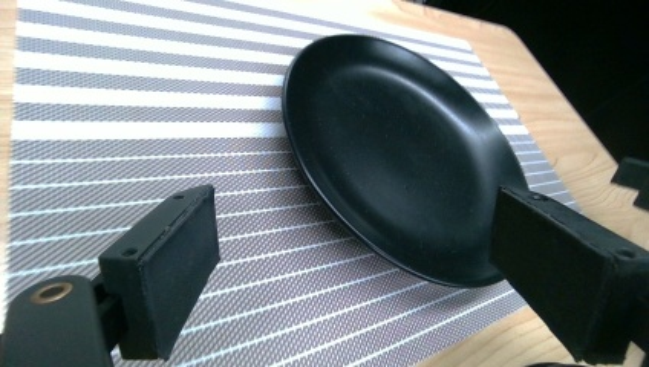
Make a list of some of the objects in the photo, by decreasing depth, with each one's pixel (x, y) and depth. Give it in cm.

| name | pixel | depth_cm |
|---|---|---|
| black plate | [389, 141] | 25.4 |
| striped placemat | [121, 107] | 18.0 |

